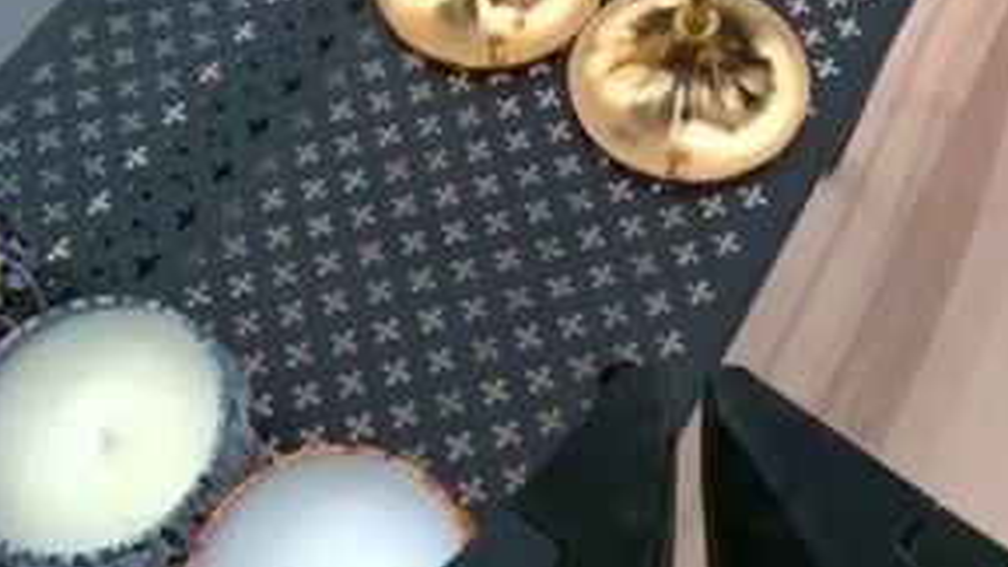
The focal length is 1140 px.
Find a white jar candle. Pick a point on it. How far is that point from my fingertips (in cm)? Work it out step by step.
Where the fingertips would meet: pixel (695, 425), depth ≈ 11.0 cm
White jar candle: pixel (103, 432), depth ≈ 23.9 cm
Forward = object depth − fingertip depth = 23.9 − 11.0 = 12.9 cm
Right of the fingertips ≈ -11.3 cm
Down from the fingertips ≈ 2.4 cm
Distance = √(forward² + right² + down²) = √(12.9² + (-11.3)² + 2.4²) = 17.3 cm
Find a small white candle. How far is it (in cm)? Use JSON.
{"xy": [337, 530], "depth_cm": 22.9}
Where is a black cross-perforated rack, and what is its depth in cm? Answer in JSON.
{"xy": [358, 201], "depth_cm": 30.5}
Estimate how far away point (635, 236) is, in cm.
30.1
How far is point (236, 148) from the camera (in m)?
0.312
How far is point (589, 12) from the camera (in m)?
0.327
